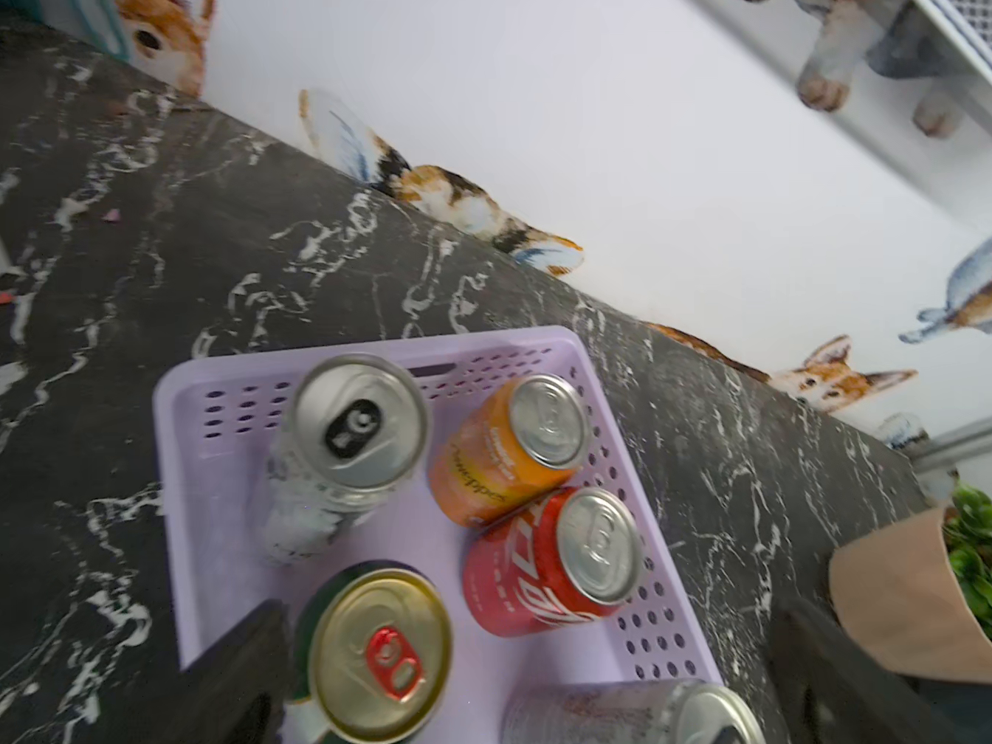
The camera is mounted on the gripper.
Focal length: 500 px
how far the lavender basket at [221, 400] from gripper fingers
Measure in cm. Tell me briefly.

Something like 22.1 cm.

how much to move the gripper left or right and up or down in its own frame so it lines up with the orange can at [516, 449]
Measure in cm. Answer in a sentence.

The alignment correction needed for the orange can at [516, 449] in the gripper frame is 1.1 cm to the left and 7.9 cm down.

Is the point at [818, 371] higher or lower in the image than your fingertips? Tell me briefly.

In the image, the point at [818, 371] appears higher than the fingertips.

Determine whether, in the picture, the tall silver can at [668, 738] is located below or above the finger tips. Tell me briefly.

In the picture, the tall silver can at [668, 738] is below the finger tips.

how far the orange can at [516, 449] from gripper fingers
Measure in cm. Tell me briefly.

Something like 17.1 cm.

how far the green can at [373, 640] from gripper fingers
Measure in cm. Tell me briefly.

Something like 12.4 cm.

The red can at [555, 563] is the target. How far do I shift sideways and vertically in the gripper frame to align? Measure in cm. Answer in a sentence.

Aligning the claw with the red can at [555, 563] in the gripper frame takes 0.9 cm to the right and 11.5 cm down.

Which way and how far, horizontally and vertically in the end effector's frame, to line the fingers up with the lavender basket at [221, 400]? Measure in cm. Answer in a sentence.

Shift 15.8 cm to the left and 4.7 cm down.

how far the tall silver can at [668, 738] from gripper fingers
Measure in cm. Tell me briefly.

Something like 15.6 cm.

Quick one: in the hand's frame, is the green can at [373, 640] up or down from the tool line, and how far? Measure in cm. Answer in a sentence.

The TCP, moving up or down in the gripper's frame to center on the green can at [373, 640], needs to go 9.0 cm down.

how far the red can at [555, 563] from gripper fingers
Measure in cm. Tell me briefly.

Something like 16.1 cm.

